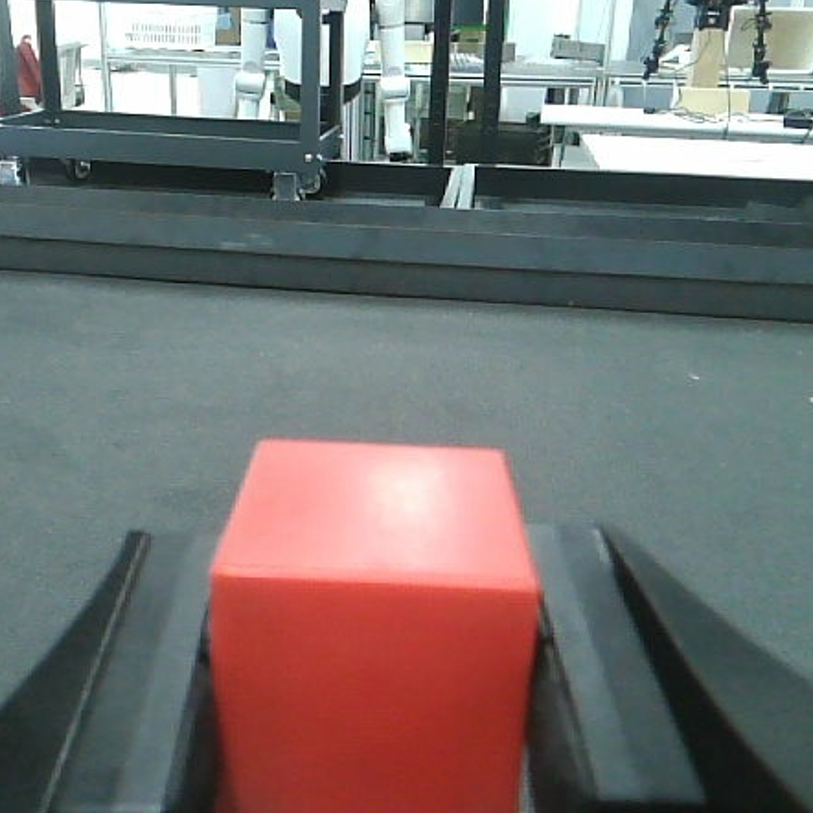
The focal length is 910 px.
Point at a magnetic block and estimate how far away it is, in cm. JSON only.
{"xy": [377, 629], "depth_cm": 8.7}
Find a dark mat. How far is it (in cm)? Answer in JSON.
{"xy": [50, 429], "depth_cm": 67.9}
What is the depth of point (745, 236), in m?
1.193
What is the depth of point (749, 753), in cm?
6.8
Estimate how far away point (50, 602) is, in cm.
49.2
